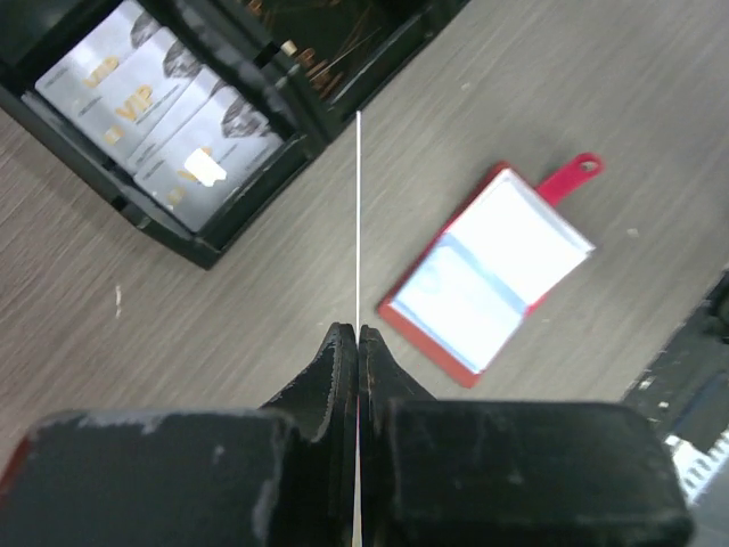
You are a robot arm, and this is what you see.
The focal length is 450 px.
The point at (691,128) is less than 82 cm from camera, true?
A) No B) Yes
B) Yes
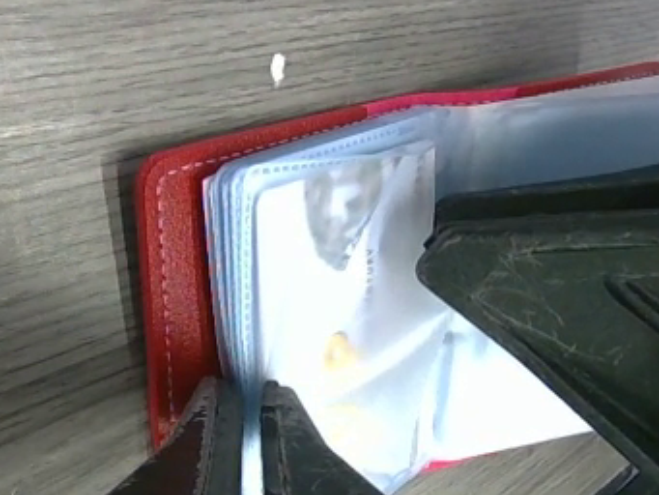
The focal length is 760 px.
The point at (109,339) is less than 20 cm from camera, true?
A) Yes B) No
A) Yes
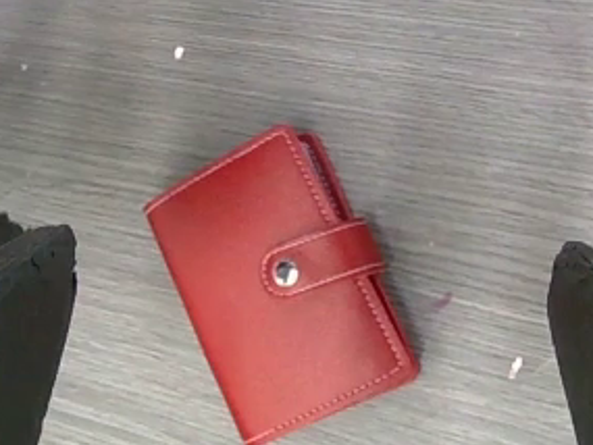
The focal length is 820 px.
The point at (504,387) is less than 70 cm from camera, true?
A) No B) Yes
B) Yes
